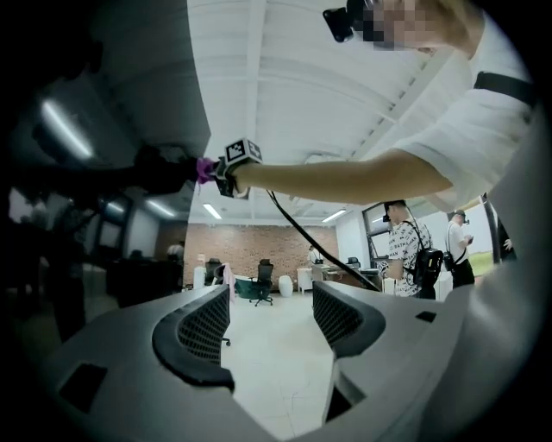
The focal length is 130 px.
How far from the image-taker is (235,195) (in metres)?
0.370

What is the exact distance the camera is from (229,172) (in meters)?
0.335

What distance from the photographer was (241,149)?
12.22 inches

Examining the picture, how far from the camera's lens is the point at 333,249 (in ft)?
15.265

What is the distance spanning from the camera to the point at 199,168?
14.34 inches

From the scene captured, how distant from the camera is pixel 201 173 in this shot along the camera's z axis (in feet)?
1.229

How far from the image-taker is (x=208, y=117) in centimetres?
127.7

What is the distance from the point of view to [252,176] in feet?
1.017

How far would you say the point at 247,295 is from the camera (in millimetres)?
3217
